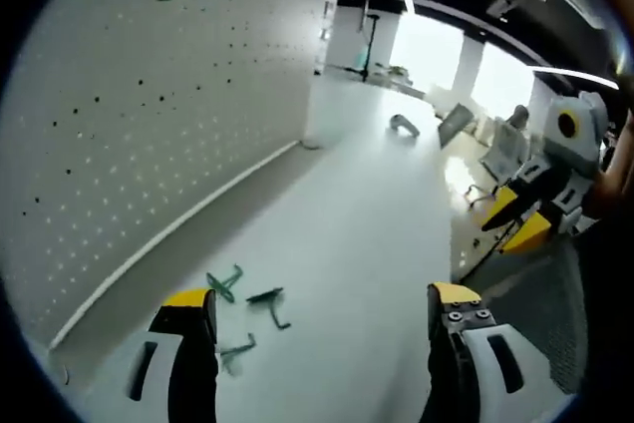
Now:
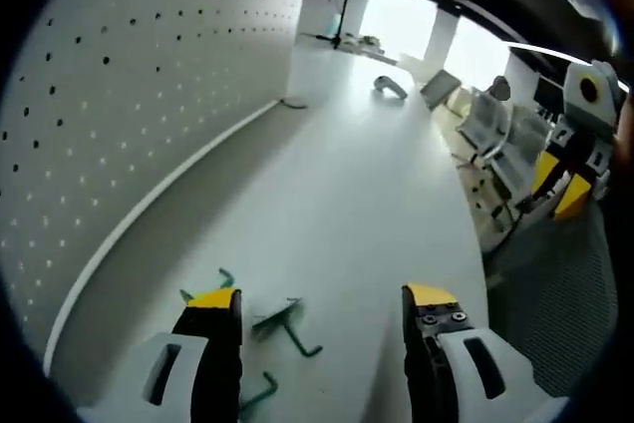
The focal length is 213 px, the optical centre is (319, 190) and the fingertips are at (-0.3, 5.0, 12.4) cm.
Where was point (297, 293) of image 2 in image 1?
[283, 286]
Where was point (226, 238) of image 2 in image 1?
[241, 247]
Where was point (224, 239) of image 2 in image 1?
[238, 248]
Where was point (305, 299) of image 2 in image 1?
[286, 290]
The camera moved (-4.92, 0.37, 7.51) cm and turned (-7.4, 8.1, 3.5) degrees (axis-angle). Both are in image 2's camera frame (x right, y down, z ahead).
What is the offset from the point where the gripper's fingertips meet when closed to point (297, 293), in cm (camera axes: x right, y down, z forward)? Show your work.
Same point in image 1: (283, 286)
Lens distortion: small
Without the rotation = (283, 286) rotated by (7.4, -8.1, -3.5) degrees = (259, 260)
Parallax in x = 259 - 297 = -38 px
Pixels from centre = 259 - 319 = -60 px
Depth = (focal length * move right - pixels from centre * move ahead) / parallax = (213 * (-4.92) - (-60) * 7.51) / (-38) = (-1047.96 - (-450.6)) / (-38) = -597.36 / (-38) = 15.7 cm
Right of the camera: about -1.7 cm
Down from the camera: about 8.3 cm
Offset = (right, down, depth) - fingertips = (-1.7, 8.3, 15.7) - (-0.3, 5.0, 12.4) = (-1.4, 3.3, 3.3) cm
Would the fingertips close on that exact spot? no
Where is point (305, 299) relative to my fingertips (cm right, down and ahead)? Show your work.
Same point in image 1: (286, 290)
Lens distortion: small
Without the rotation = (286, 290) rotated by (7.4, -8.1, -3.5) degrees = (262, 263)
Parallax in x = 262 - 305 = -43 px
Pixels from centre = 262 - 319 = -57 px
Depth = (focal length * move right - pixels from centre * move ahead) / parallax = (213 * (-4.92) - (-57) * 7.51) / (-43) = (-1047.96 - (-428.07)) / (-43) = -619.89 / (-43) = 14.4 cm
Right of the camera: about -1.0 cm
Down from the camera: about 8.2 cm
Offset = (right, down, depth) - fingertips = (-1.0, 8.2, 14.4) - (-0.3, 5.0, 12.4) = (-0.7, 3.2, 2.0) cm
Would the fingertips close on that exact spot? no
